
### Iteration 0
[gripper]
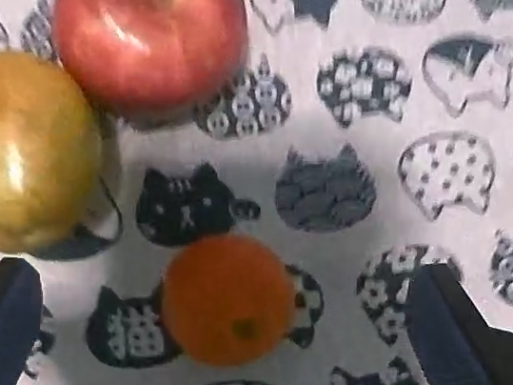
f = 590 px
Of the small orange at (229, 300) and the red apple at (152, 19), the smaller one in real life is the small orange.
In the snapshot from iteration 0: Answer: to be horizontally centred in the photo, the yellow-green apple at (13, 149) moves right.

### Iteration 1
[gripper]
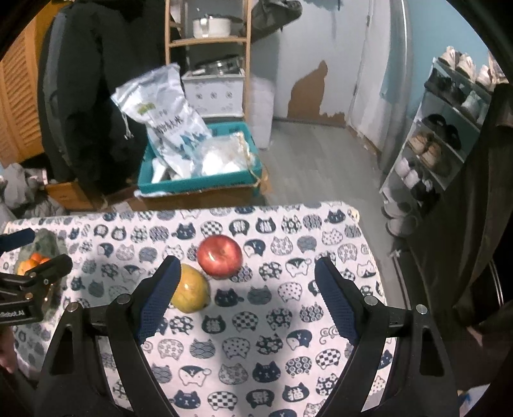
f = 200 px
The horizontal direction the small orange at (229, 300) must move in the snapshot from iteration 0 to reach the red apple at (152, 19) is left.
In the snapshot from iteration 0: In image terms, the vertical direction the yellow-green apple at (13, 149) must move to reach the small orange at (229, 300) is down.
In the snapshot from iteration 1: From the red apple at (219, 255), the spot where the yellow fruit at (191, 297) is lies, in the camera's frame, 3.8 cm left, 5.5 cm down and 3.9 cm back.
